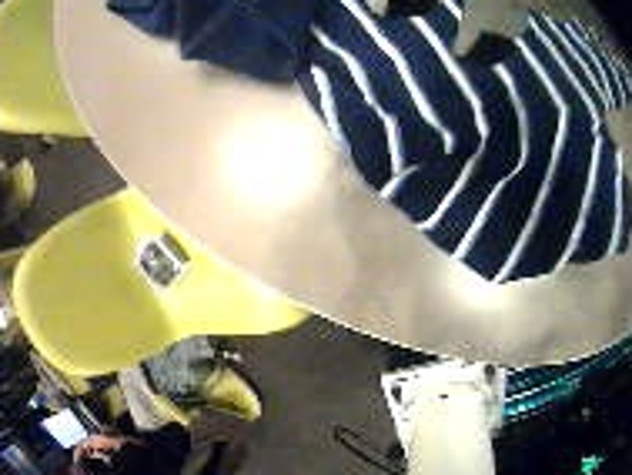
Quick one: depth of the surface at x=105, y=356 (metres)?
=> Maybe 0.45 metres.
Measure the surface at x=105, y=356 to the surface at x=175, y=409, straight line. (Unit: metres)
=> I'd say 0.69 metres.
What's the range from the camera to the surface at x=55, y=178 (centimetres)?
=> Estimated at 125 centimetres.
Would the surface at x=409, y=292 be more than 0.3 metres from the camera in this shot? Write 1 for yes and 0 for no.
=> 0
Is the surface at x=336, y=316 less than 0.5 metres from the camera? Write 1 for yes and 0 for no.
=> 1
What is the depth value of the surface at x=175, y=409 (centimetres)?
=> Depth: 89 centimetres.
